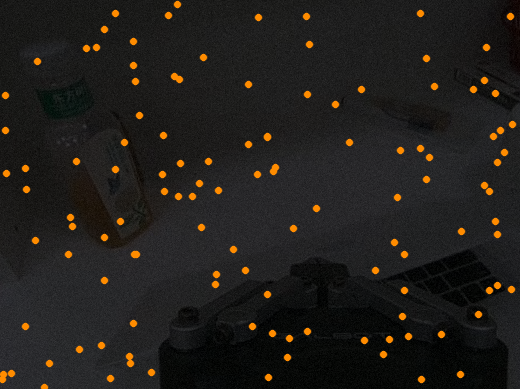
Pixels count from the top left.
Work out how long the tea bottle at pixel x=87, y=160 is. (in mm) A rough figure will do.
approx. 202 millimetres
